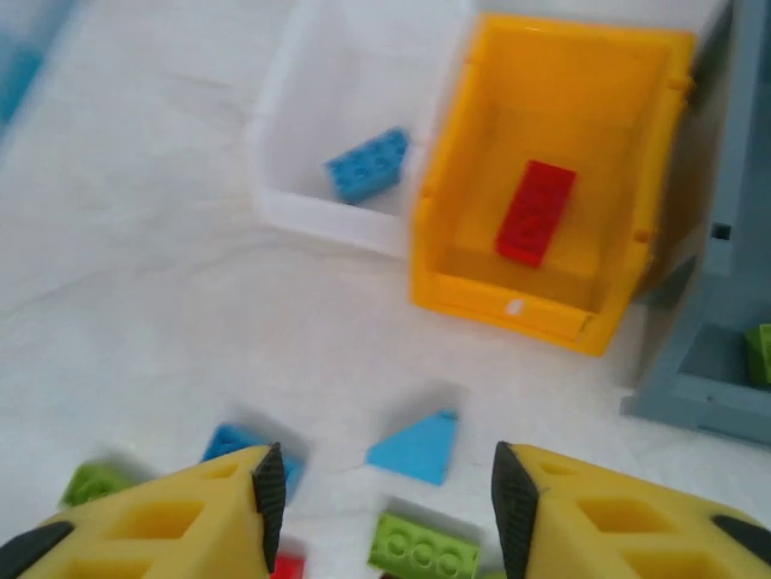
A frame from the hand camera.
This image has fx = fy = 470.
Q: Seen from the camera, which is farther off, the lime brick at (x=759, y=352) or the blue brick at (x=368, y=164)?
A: The blue brick.
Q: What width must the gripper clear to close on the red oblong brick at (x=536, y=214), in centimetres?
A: 3.2 cm.
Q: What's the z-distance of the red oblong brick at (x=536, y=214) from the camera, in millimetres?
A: 308 mm.
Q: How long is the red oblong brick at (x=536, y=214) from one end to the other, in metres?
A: 0.068 m.
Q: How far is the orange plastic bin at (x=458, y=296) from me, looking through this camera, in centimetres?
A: 28.8 cm.
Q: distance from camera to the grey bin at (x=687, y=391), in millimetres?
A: 225 mm.
